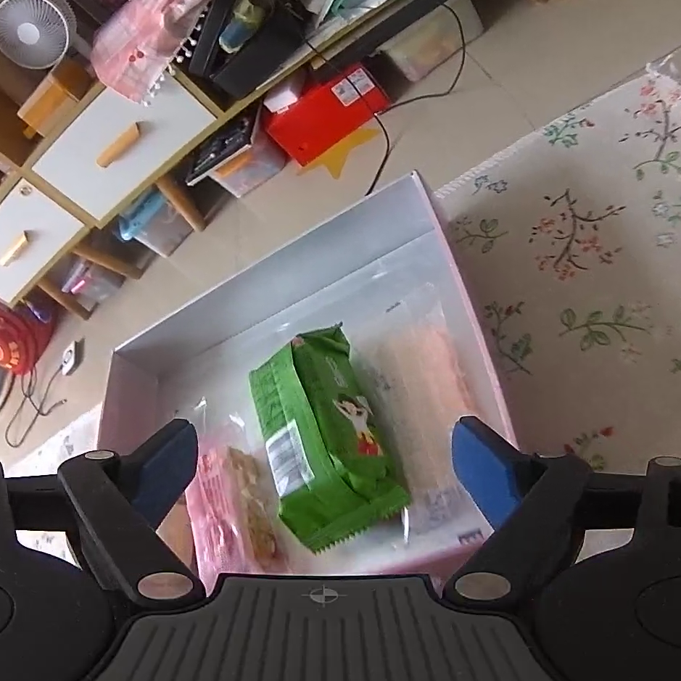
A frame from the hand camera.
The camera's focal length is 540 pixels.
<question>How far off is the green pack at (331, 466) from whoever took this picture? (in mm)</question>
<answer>Roughly 213 millimetres from the viewpoint.</answer>
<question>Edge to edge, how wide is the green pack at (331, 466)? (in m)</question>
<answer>I'd estimate 0.050 metres.</answer>
